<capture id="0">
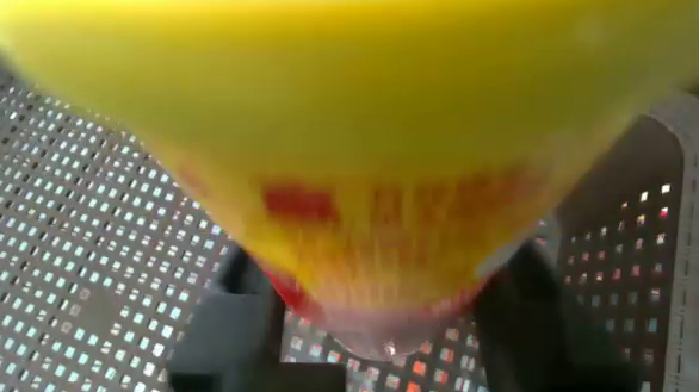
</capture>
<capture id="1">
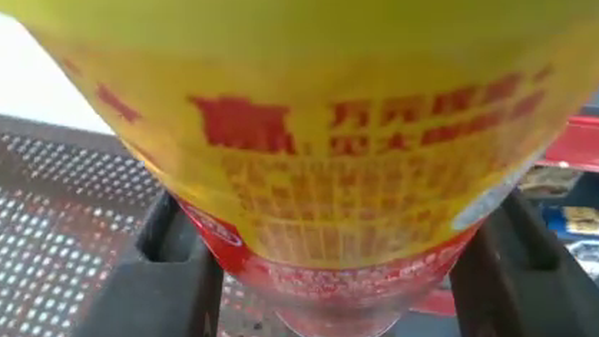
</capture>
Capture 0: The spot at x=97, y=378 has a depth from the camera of 22.8 cm.
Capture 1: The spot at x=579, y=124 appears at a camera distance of 33.6 cm.
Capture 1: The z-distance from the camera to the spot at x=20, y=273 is 39.0 cm.
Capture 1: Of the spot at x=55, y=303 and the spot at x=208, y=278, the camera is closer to the spot at x=208, y=278.
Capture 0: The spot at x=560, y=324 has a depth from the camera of 8.6 cm.
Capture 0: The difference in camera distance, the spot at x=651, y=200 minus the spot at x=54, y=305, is -7.9 cm.
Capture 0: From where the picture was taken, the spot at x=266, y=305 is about 9.3 cm away.
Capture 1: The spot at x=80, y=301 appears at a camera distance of 38.3 cm.
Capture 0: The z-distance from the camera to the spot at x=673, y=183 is 15.6 cm.
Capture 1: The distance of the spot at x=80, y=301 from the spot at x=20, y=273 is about 5.8 cm.
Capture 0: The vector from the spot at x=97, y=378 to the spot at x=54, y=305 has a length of 5.6 cm.
